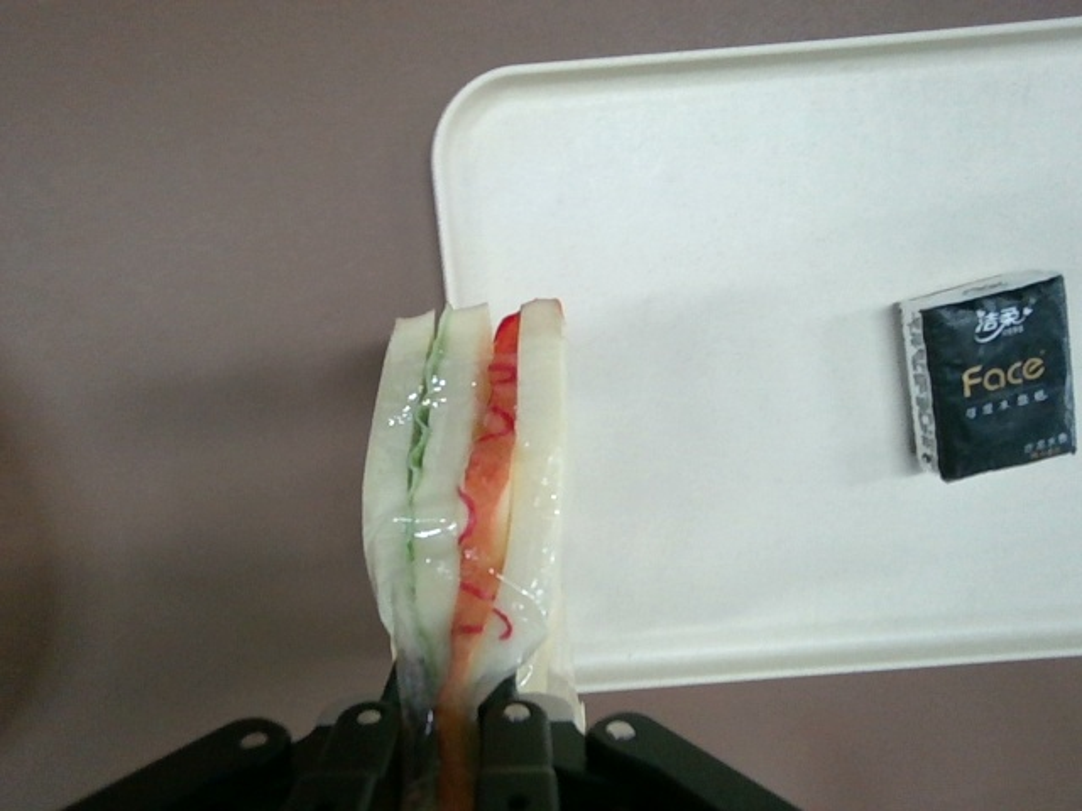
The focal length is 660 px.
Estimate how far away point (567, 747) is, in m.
0.110
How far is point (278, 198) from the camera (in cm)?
26.6
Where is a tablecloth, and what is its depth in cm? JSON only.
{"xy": [188, 337], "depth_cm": 27.9}
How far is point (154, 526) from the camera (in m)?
0.298
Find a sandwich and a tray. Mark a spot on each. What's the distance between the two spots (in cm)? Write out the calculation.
Sandwich: at (467, 507), depth ≈ 14.6 cm
Tray: at (727, 220), depth ≈ 26.7 cm
Gap across the image ≈ 13.6 cm
Depth gap = 26.7 - 14.6 = 12.1 cm
Total distance = √(gap across the image² + depth gap²) = √(13.6² + 12.1²) = 18.2 cm
